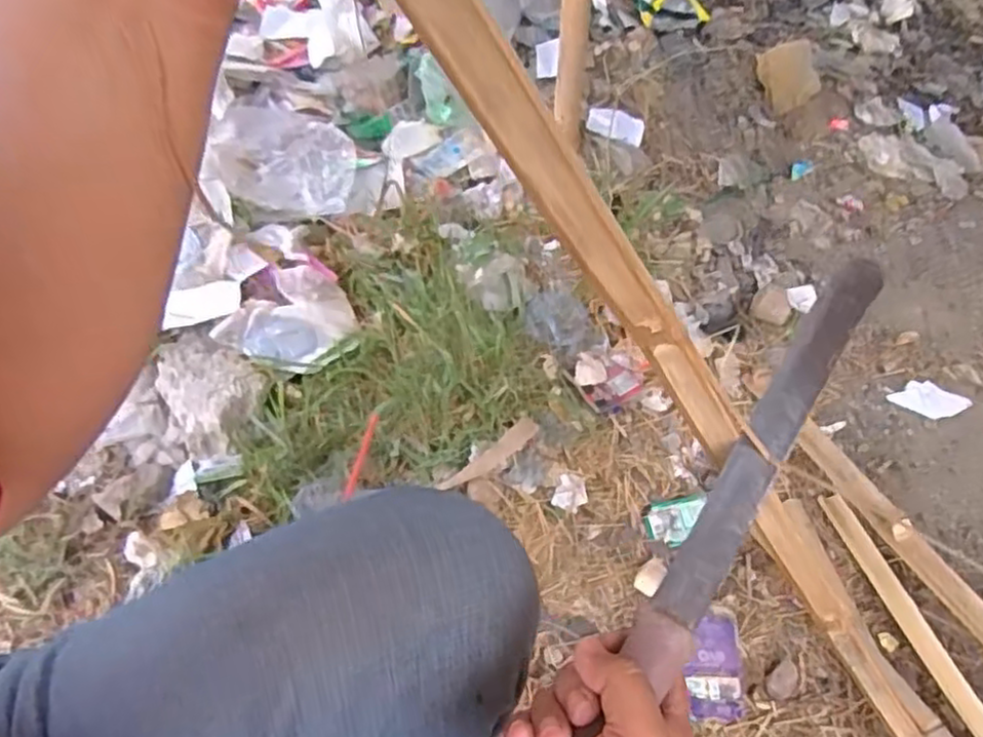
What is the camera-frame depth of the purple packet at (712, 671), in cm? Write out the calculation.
Opposite edges: (713, 607), (723, 722)
Actual span across the line of sight ≈ 13.2 cm
Span in pixels = √((723 − 713)² + (722 − 607)²) = 115 px
Focal length ≈ 720 px
Depth = focal length × actual span ÷ span in pixels = 720 × 13.2 ÷ 115 = 82.6 cm
